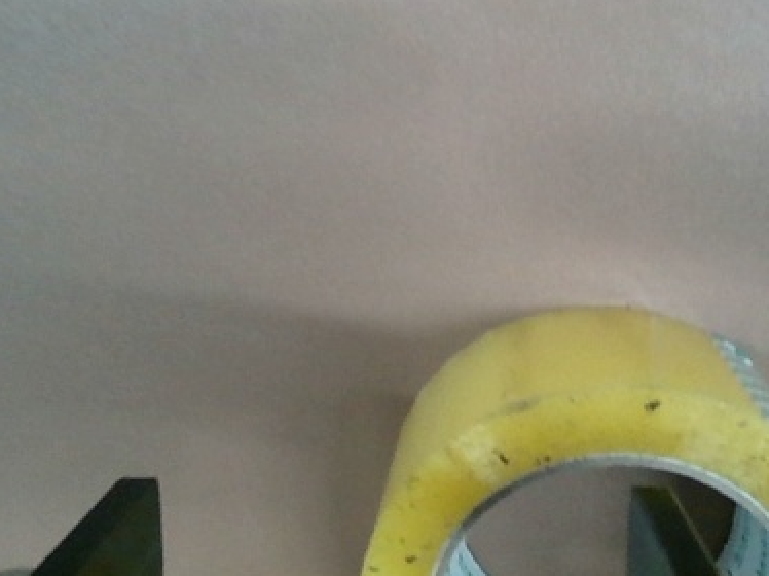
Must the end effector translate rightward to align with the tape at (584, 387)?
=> Yes
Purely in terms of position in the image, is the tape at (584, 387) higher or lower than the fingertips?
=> Higher
